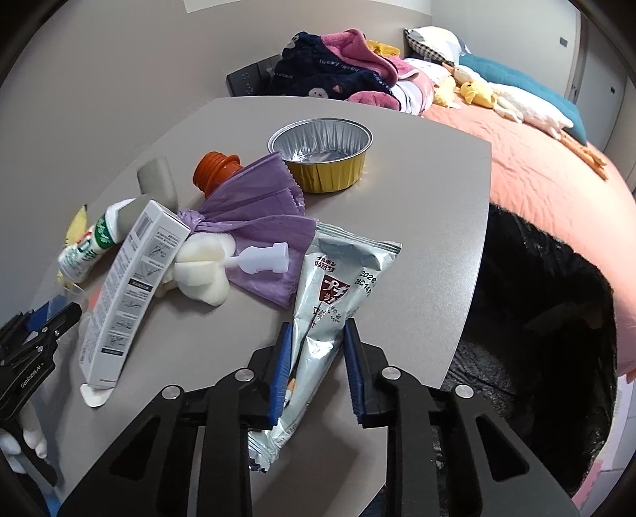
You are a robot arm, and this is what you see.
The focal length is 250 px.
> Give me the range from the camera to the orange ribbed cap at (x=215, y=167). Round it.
about 17 cm
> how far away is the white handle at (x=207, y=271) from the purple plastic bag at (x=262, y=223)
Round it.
about 5 cm
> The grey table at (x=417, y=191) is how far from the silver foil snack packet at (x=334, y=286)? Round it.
about 12 cm
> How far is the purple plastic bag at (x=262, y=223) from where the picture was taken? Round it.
about 16 cm
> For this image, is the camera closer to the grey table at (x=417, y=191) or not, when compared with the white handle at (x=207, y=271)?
no
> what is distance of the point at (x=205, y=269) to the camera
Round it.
about 14 cm
